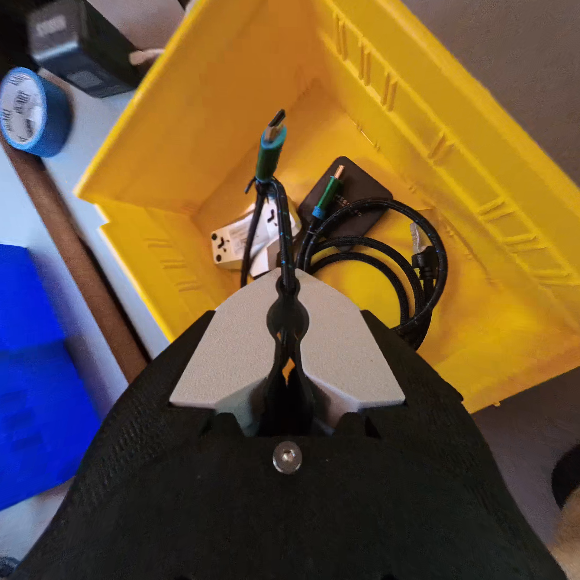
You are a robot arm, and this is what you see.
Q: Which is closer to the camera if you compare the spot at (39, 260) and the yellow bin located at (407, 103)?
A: That's the yellow bin located at (407, 103).
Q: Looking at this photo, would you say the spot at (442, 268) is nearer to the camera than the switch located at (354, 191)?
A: Yes
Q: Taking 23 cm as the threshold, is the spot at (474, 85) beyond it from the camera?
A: No
